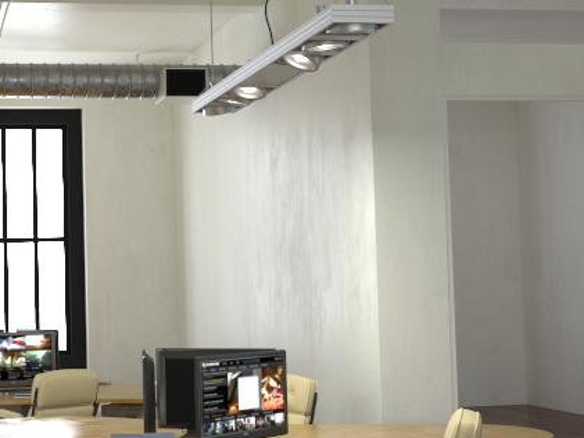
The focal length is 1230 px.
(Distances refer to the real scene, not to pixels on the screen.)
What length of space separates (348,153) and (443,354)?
1662mm

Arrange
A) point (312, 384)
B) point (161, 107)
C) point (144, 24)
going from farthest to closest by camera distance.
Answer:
point (161, 107)
point (144, 24)
point (312, 384)

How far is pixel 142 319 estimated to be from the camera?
606 inches

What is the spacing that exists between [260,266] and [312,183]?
1798 millimetres

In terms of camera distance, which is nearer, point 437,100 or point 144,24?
point 437,100

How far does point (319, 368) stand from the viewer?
10206 millimetres

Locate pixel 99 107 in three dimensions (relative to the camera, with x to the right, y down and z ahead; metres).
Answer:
(-2.44, -1.41, 15.39)

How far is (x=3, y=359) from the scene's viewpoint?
11.0m

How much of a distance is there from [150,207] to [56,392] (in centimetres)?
601

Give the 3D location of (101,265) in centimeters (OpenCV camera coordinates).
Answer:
(-239, 58, 1529)

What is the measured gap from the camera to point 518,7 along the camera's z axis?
40.7 feet

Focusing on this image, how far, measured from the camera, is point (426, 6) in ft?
30.2

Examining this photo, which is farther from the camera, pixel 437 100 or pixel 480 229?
pixel 480 229

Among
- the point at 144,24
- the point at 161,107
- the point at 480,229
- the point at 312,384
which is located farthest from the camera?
the point at 480,229

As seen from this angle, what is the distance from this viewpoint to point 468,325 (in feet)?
54.7

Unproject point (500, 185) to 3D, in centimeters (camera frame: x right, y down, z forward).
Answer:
(272, -45, 1693)

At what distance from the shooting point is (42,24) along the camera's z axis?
12.6m

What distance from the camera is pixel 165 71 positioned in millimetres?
11196

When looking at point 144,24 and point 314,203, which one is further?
point 144,24

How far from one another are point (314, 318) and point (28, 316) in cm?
1347

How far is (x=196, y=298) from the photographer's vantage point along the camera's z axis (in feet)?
47.7

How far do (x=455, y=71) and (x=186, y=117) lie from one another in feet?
20.4

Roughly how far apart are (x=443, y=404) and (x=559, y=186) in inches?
295
